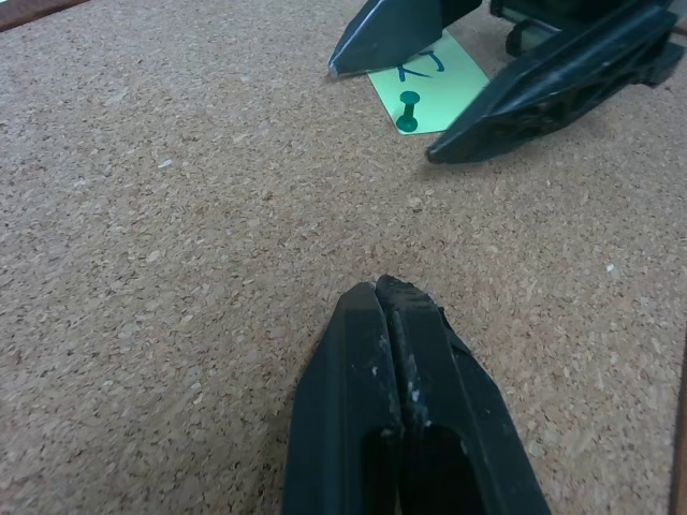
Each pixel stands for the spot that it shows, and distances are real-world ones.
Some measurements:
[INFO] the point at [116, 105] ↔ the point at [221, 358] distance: 10.5 centimetres
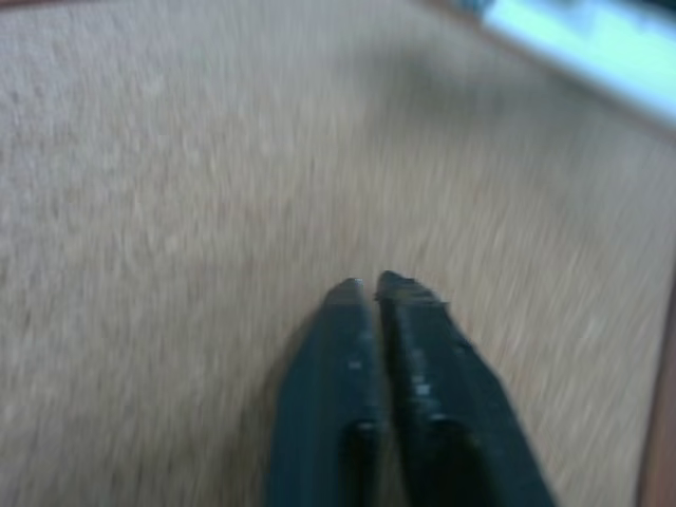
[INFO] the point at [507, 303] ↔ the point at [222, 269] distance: 8.4 centimetres
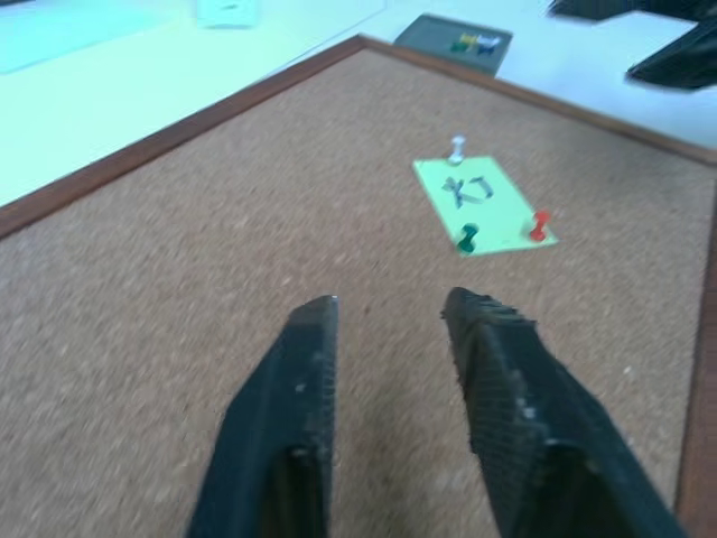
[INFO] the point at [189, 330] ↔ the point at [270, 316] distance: 2.9 centimetres
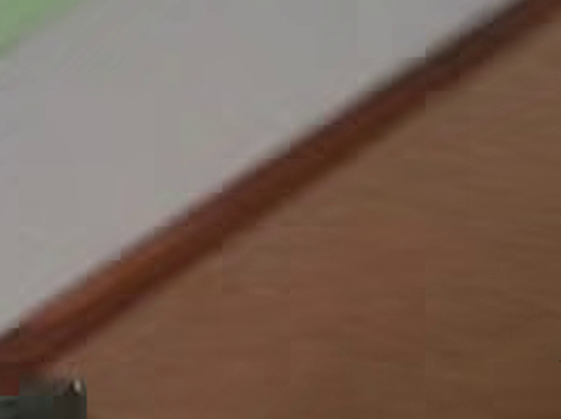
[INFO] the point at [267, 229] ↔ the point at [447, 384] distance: 7.6 centimetres
